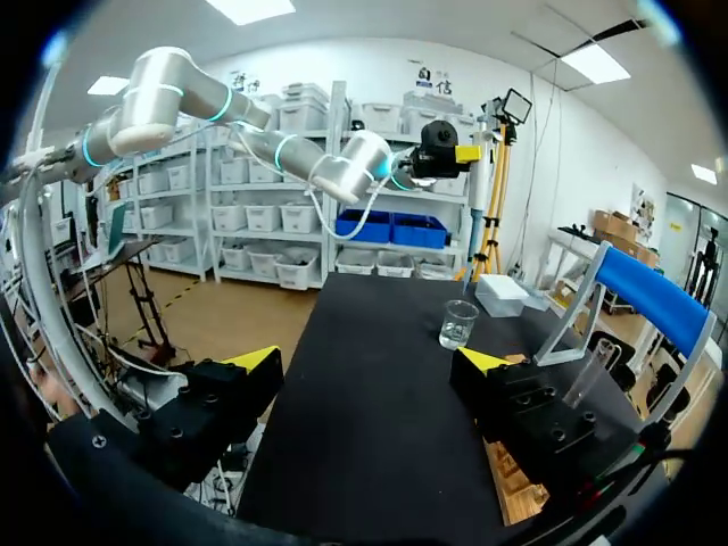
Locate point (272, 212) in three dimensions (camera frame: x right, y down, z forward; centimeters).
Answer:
(-79.7, -44.0, 183.9)

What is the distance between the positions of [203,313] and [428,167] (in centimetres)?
198.2

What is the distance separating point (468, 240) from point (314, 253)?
4.646ft

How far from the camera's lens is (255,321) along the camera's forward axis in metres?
1.624

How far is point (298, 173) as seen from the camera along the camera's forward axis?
0.512 metres

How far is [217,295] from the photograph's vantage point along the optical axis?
1.872 meters

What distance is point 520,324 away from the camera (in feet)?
1.664

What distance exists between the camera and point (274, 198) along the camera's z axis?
2.230 m

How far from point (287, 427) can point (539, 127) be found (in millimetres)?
3081

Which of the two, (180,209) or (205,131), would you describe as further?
(180,209)

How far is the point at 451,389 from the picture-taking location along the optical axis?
340 mm

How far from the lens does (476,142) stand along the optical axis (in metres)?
0.293

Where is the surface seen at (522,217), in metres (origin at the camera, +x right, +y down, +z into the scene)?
(1.702, -0.527, 2.232)

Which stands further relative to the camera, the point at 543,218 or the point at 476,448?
the point at 543,218

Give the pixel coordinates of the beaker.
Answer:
[457, 324]

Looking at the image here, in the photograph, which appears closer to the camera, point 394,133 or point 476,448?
point 476,448

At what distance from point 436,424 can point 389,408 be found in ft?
0.241

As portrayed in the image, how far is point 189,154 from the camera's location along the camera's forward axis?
6.565 ft
